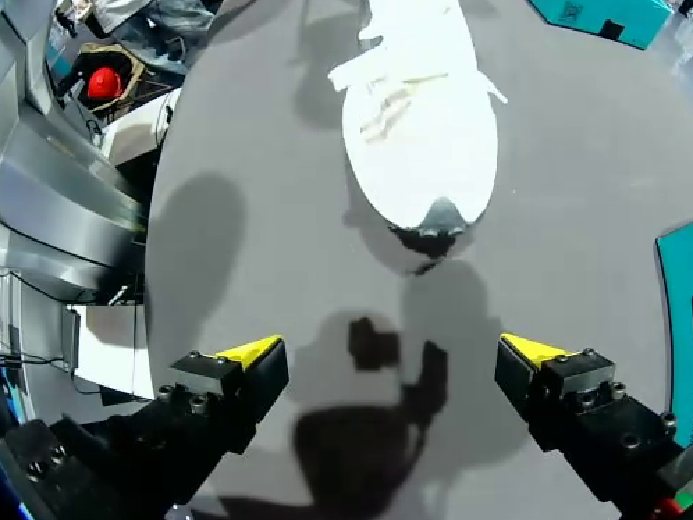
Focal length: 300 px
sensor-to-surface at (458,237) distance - 251 mm
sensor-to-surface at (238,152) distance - 308 mm
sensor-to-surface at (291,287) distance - 266 mm
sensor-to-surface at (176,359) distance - 271 mm
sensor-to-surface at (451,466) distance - 209 mm
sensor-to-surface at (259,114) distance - 315 mm
